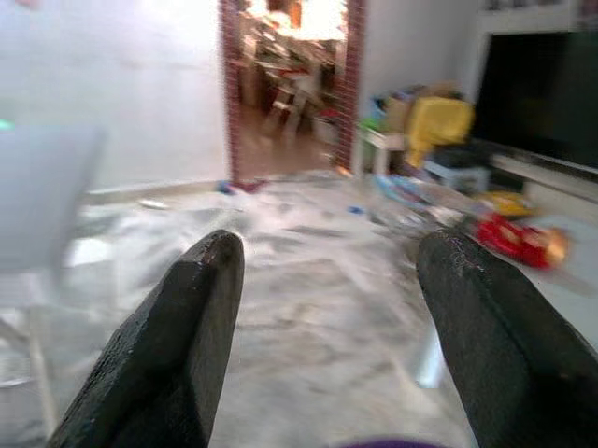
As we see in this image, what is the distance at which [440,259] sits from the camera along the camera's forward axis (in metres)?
0.087

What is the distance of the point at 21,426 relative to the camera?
101.4 cm

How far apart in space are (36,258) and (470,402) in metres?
0.471

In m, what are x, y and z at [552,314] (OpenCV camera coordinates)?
(0.043, 0.016, 0.064)

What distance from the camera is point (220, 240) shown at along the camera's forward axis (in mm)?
99

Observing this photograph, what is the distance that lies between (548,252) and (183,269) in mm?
979

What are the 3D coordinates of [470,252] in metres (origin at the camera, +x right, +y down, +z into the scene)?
(0.037, 0.007, 0.081)

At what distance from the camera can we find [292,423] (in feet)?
3.284

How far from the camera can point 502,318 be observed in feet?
0.206

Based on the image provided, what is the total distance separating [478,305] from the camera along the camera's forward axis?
69 millimetres

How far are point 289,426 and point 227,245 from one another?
1049mm

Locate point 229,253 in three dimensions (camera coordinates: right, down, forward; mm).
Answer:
(-15, 8, 84)

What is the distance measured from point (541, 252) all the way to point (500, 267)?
94.3cm

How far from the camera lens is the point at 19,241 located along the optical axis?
1.482 feet

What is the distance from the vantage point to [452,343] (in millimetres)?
79

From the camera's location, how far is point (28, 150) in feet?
2.837
